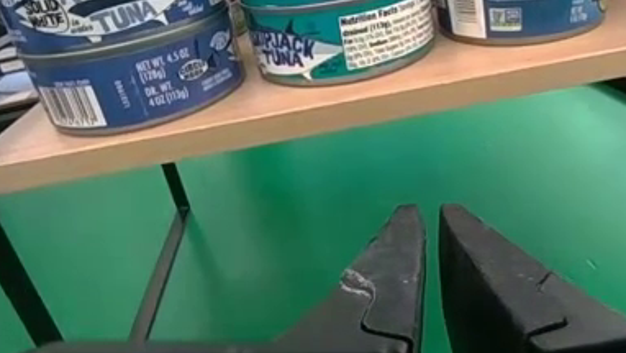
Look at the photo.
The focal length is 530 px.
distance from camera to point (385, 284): 7.1 centimetres
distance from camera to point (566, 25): 21.8 centimetres
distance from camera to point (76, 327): 35.3 centimetres
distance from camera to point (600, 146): 39.5 centimetres
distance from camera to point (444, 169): 41.9 centimetres
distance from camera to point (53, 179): 22.0 centimetres
